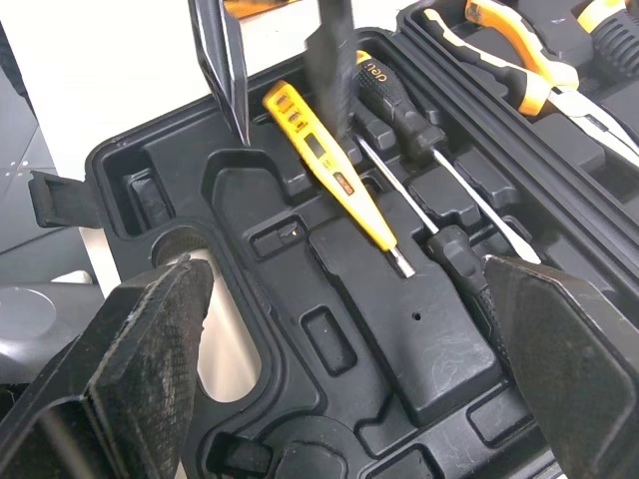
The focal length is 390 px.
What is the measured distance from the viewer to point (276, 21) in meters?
0.287

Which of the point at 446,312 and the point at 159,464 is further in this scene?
the point at 446,312

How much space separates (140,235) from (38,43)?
238 millimetres

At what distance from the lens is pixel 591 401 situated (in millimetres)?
62

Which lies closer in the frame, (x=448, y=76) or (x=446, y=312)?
(x=446, y=312)

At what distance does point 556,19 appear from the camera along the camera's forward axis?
22.5 cm

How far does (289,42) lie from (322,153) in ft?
0.408

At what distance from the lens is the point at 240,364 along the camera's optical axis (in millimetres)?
168

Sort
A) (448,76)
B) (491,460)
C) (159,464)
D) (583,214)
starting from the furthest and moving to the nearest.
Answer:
(448,76) → (583,214) → (491,460) → (159,464)

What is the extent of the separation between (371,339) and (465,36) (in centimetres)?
19.9

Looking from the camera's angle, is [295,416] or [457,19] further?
[457,19]

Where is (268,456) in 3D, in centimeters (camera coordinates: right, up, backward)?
(-2.0, -8.2, -14.7)

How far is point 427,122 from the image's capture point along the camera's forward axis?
0.674ft

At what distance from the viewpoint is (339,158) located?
0.631 ft

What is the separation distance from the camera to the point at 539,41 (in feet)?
0.713

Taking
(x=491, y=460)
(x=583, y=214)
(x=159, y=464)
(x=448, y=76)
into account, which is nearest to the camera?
(x=159, y=464)

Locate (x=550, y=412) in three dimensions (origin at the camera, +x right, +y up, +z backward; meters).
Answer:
(0.043, -0.032, -0.072)

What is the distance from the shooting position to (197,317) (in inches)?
3.58

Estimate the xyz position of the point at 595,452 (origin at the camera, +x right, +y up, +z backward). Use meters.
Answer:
(0.044, -0.034, -0.061)

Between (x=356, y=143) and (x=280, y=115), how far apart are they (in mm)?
44

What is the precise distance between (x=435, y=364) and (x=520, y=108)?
0.142 m

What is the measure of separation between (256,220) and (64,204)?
3.44 inches

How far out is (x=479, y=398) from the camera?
0.491 ft
